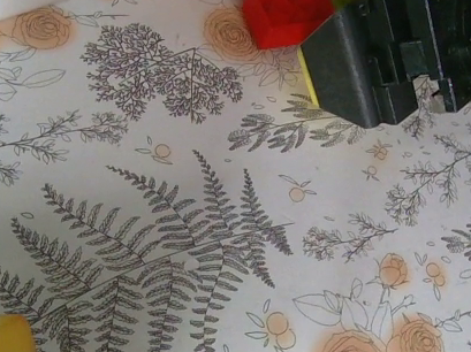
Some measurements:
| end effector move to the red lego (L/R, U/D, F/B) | Right 0.021 m / up 0.042 m / forward 0.203 m |
